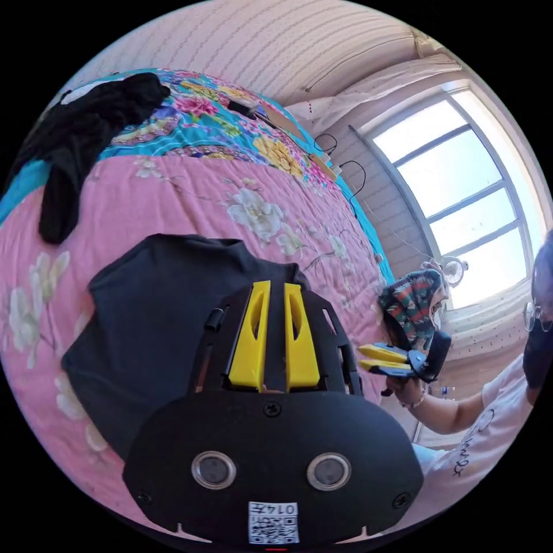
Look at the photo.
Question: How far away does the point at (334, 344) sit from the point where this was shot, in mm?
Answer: It's 76mm away.

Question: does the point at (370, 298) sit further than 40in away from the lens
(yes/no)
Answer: no

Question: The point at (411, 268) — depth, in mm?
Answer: It's roughly 1308mm from the lens.

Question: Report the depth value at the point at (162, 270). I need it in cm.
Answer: The depth is 17.9cm.

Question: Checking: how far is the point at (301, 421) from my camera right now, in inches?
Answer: The point at (301, 421) sits about 1.6in away.

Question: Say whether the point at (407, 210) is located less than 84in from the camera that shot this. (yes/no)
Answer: yes

